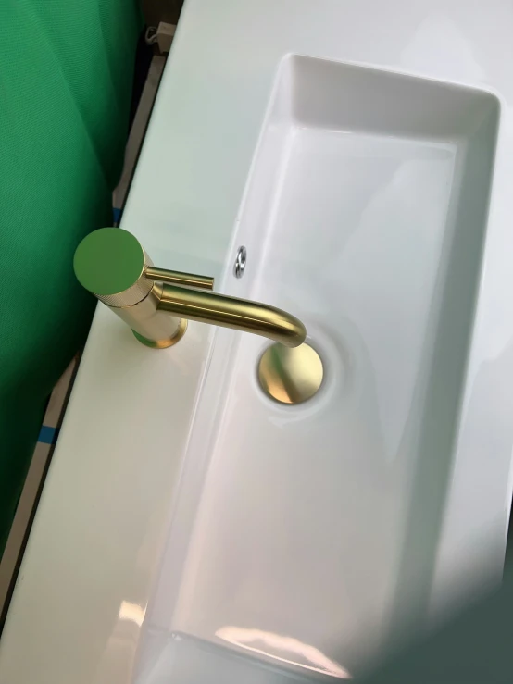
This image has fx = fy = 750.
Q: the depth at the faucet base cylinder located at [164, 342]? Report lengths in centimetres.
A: About 59.7 cm.
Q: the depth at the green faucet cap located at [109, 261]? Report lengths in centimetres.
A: About 49.7 cm.
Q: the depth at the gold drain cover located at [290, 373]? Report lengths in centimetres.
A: About 69.8 cm.
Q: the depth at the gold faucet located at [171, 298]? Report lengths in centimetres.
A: About 52.2 cm.
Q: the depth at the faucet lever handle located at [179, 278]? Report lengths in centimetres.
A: About 52.0 cm.
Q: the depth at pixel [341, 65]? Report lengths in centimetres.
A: About 69.7 cm.
